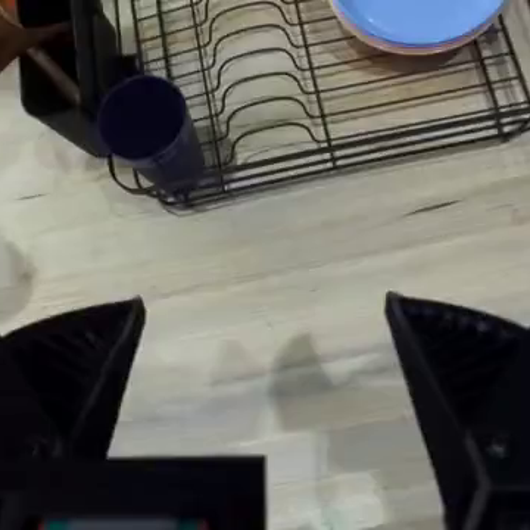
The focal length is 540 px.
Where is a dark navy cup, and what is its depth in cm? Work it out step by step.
Position in the image: (147, 127)
Opposite edges: (129, 78), (168, 191)
Span in the image = sqrt((168 - 129)^2 + (191 - 78)^2) = 120 px
Real span ≈ 10.2 cm
Distance from the camera = focal length * real span / span in the image = 540 * 10.2 / 120 = 45.9 cm
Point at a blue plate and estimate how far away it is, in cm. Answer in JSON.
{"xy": [412, 22], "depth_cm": 51.7}
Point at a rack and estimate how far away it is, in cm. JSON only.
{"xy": [314, 105], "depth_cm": 54.8}
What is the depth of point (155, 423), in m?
0.495
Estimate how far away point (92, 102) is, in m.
0.451
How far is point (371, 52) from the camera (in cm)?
55.0
